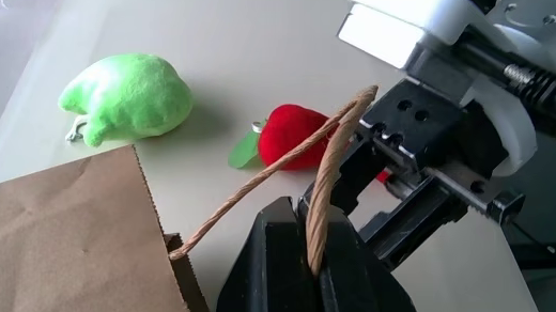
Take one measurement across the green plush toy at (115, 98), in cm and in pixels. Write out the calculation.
True span ≈ 9.9 cm
Edges: (62, 108), (187, 86)
Span in the image = sqrt((187 - 62)^2 + (108 - 86)^2) = 127 px
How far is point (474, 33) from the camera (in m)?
0.137
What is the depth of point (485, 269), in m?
0.258
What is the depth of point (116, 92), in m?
0.291
